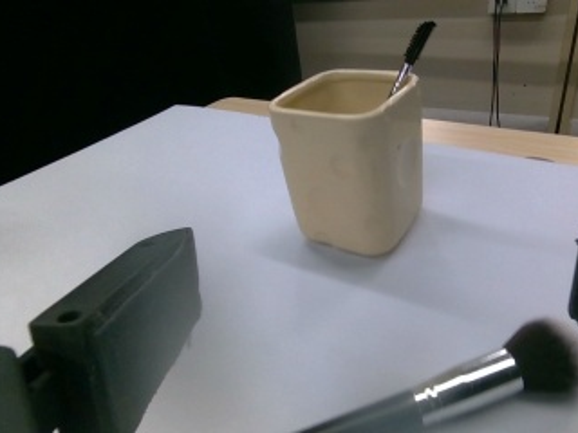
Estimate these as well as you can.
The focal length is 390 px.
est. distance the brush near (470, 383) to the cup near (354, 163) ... 13.0 cm.
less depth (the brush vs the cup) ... The brush.
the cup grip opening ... 9.7 cm.
